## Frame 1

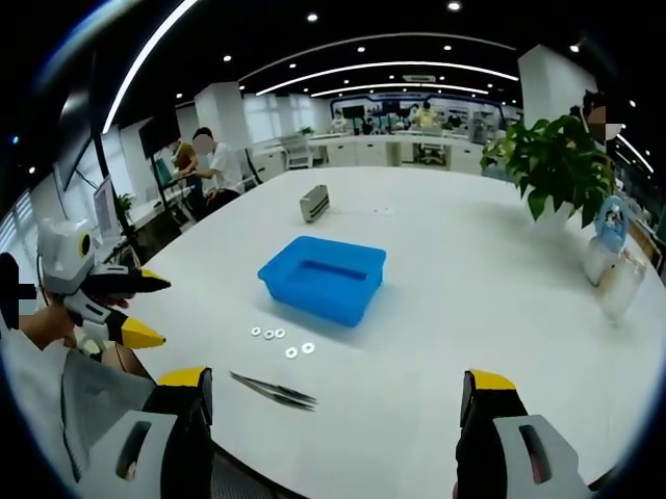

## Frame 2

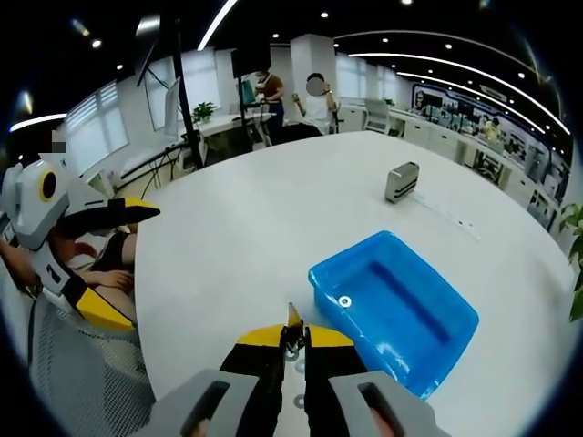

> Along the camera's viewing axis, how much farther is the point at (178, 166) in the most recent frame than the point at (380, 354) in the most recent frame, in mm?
The additional distance from the camera to the point at (178, 166) in the most recent frame, beyond the point at (380, 354) in the most recent frame, is 1611 mm.
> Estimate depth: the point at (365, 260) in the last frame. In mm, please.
The point at (365, 260) in the last frame lies at roughly 228 mm from the camera.
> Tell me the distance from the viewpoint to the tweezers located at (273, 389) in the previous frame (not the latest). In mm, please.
Along the camera's viewing axis, the tweezers located at (273, 389) in the previous frame (not the latest) is 221 mm out.
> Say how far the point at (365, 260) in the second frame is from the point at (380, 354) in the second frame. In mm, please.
The point at (380, 354) in the second frame lies at a distance from the point at (365, 260) in the second frame of about 127 mm.
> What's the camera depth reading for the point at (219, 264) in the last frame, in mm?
Seen from the camera, the point at (219, 264) in the last frame lies at a depth of 266 mm.
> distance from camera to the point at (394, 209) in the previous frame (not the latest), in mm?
From the lens, the point at (394, 209) in the previous frame (not the latest) is about 562 mm away.
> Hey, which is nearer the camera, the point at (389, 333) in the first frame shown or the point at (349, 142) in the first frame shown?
Between the point at (349, 142) in the first frame shown and the point at (389, 333) in the first frame shown, the nearer to the camera turns out to be the point at (389, 333) in the first frame shown.
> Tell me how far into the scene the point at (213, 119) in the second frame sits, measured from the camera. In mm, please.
The estimated depth of the point at (213, 119) in the second frame from the camera is 2325 mm.
